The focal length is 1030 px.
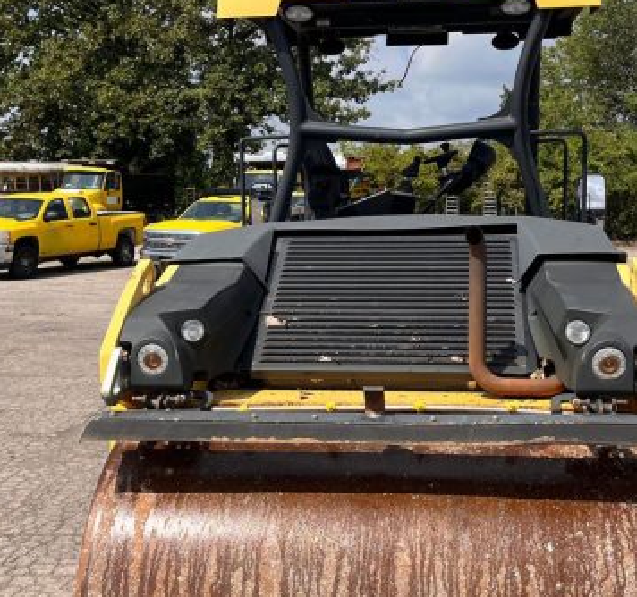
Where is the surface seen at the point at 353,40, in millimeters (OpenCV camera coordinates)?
(175, -1285, 5112)

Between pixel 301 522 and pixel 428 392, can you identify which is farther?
pixel 428 392

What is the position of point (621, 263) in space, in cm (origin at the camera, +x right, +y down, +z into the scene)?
(98, -11, 325)

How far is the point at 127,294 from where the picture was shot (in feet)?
11.0

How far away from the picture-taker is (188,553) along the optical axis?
98.2 inches

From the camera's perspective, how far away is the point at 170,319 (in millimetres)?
2930

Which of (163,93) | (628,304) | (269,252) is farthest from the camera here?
(163,93)

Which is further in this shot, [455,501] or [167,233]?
[167,233]

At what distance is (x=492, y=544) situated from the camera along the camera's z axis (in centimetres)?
240

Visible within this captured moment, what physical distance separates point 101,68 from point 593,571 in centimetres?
3420

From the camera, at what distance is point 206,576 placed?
8.12 feet

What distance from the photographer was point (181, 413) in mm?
2553

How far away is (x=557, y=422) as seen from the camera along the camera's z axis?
233cm

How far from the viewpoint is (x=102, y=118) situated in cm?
3431

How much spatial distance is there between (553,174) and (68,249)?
55.1 feet

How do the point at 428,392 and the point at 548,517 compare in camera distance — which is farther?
the point at 428,392

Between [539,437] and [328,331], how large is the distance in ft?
3.84

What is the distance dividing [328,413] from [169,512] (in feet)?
1.51

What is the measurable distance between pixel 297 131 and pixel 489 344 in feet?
5.63

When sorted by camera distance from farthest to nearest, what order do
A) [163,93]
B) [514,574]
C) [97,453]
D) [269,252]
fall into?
[163,93], [97,453], [269,252], [514,574]

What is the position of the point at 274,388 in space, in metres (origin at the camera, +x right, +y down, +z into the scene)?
(-0.14, 0.29, 3.27)

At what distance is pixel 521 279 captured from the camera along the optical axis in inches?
132

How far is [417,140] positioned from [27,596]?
2545 millimetres
